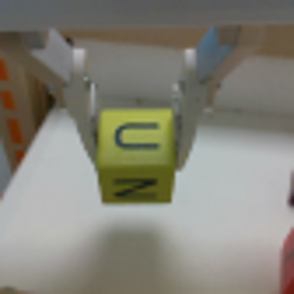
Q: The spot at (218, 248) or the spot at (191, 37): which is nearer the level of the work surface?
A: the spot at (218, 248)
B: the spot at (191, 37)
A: A
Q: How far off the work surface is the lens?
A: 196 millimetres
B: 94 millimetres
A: A
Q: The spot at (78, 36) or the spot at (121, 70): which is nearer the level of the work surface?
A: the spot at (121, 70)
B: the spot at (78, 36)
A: A
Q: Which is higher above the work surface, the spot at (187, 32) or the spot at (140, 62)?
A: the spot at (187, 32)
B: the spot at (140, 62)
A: A
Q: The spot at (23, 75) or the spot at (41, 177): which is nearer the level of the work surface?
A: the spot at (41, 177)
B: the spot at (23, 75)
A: A
